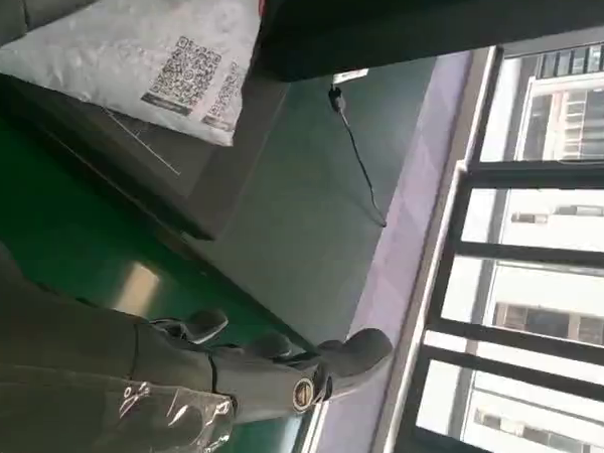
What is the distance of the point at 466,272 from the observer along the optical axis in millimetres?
2152

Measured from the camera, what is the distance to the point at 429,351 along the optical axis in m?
2.087

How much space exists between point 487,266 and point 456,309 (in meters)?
0.264

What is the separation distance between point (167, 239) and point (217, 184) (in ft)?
0.203

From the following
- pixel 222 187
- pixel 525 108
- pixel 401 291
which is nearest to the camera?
pixel 222 187

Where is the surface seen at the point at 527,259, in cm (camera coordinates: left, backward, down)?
(-106.3, -210.8, 15.5)

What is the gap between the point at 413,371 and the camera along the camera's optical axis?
202.7 centimetres

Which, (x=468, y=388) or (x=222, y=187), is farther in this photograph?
(x=468, y=388)

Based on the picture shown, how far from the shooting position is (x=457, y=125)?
2.206 metres

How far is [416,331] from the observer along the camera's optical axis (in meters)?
1.941

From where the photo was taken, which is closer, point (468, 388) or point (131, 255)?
point (131, 255)

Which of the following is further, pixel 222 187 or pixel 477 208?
pixel 477 208

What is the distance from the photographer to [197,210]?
0.890 feet

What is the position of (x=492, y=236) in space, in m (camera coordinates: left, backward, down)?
(-0.947, -2.222, 0.048)

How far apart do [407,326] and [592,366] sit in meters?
0.764

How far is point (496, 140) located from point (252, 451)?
239.7 cm

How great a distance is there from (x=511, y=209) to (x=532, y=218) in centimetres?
10.1

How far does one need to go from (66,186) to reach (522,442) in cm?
214.3

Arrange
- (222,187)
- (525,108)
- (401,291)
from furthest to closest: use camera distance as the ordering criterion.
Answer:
1. (525,108)
2. (401,291)
3. (222,187)

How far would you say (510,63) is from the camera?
2.627 metres

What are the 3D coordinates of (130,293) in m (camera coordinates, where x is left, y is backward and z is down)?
(0.130, -0.323, 0.051)

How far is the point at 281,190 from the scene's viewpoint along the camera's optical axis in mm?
377

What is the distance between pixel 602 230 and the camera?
2032 mm
